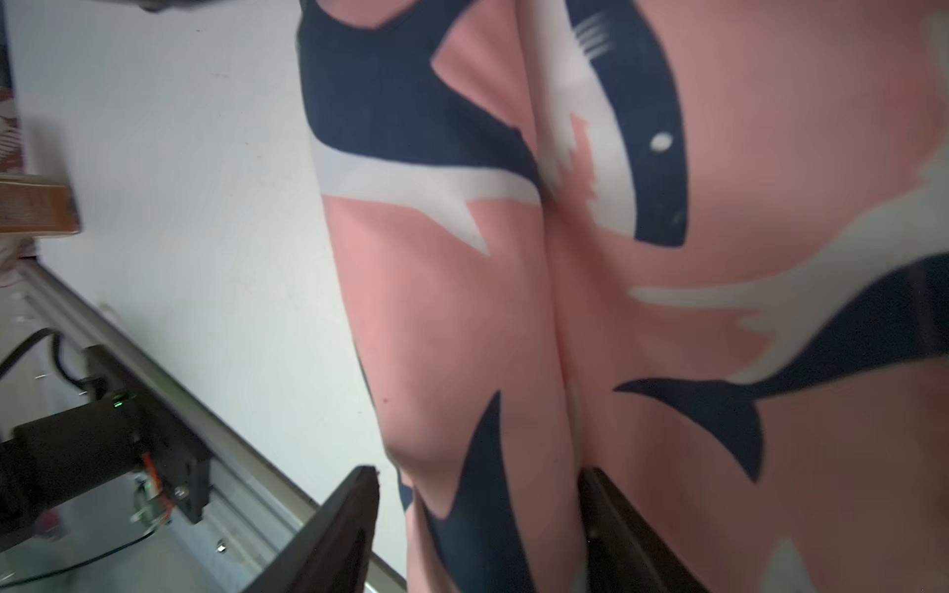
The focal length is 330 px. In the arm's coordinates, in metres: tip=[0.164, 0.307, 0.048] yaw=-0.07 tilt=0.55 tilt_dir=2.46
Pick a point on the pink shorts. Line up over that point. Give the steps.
Pink shorts: pixel (462, 308)
Spot straight below the gripper: (475, 484)
Gap right in the picture ≈ 0.002 m
Gap up in the picture ≈ 0.050 m
Picture right, in the arm's axes = (cos(yaw), sin(yaw)) = (cos(-0.07), sin(-0.07)) = (0.998, -0.070)
Picture up, in the arm's axes = (-sin(yaw), cos(yaw)) = (0.070, 0.998)
Move = gap right · picture right + gap up · picture up = 0.002 · (0.998, -0.070) + 0.050 · (0.070, 0.998) = (0.005, 0.050) m
New position = tip + move = (0.164, 0.307) + (0.005, 0.050) = (0.169, 0.357) m
Length of the move = √(0.005² + 0.050²) = 0.050 m
Already lined up (within 0.02 m)? 0.050 ≥ 0.02, so no
